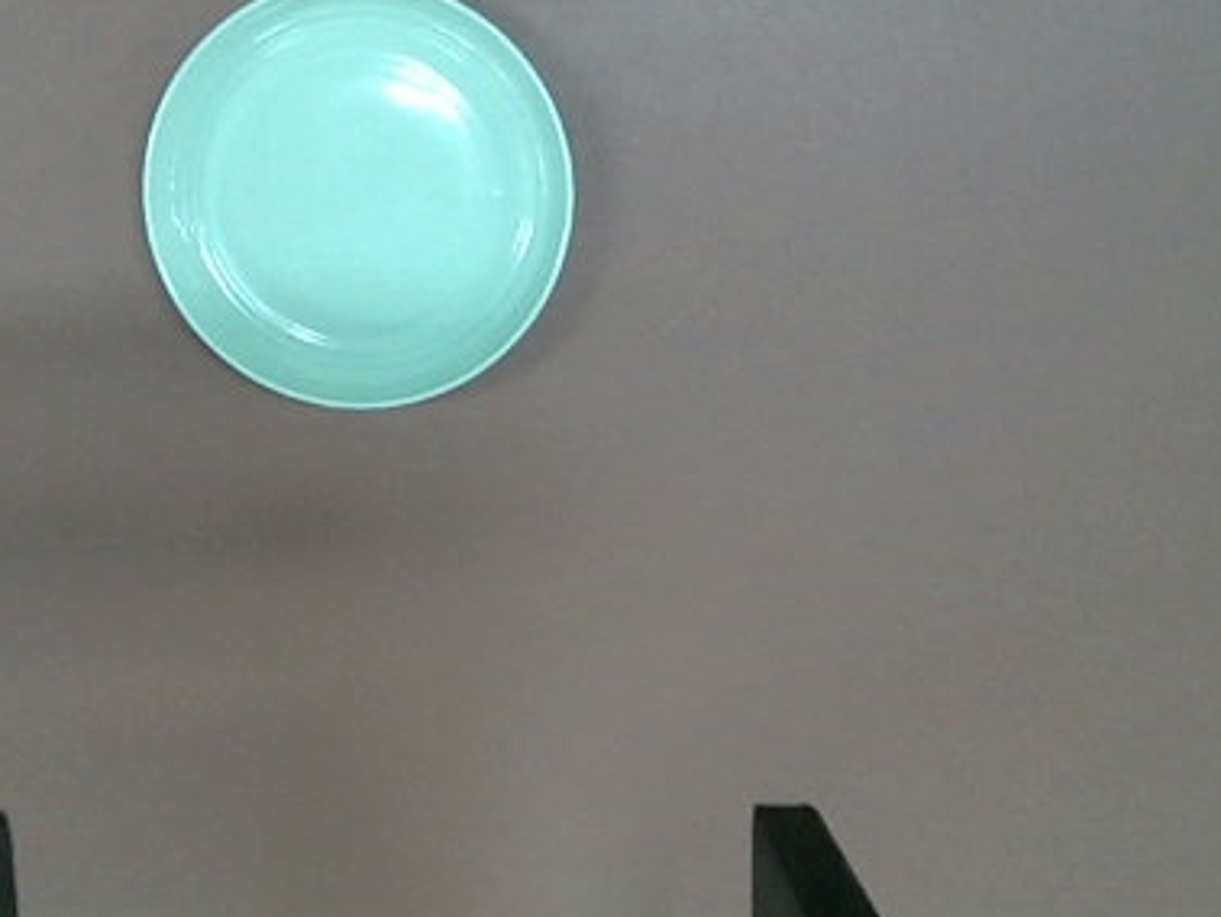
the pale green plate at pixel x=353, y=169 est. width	20 centimeters.
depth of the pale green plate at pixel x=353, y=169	59 centimeters.
